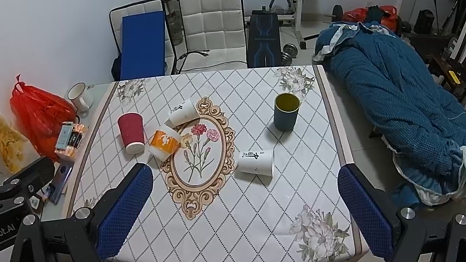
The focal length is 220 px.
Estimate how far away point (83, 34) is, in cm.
97.8
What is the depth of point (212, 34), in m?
1.423
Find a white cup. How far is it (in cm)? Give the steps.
Pixel: (251, 161)
Opposite edges: (237, 161), (273, 162)
Span in pixels = sqrt((273 - 237)**2 + (162 - 161)**2) = 36 px
Physical span ~ 9.1 cm
Distance = focal length * physical span / span in pixels = 220 * 9.1 / 36 = 55.6 cm
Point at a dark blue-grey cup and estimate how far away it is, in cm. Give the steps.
Pixel: (287, 104)
Opposite edges: (280, 130), (290, 93)
Span in pixels = sqrt((290 - 280)**2 + (130 - 93)**2) = 38 px
Physical span ~ 11.3 cm
Distance = focal length * physical span / span in pixels = 220 * 11.3 / 38 = 65.4 cm
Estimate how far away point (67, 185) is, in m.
0.540
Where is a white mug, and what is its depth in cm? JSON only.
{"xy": [79, 94], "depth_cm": 73.9}
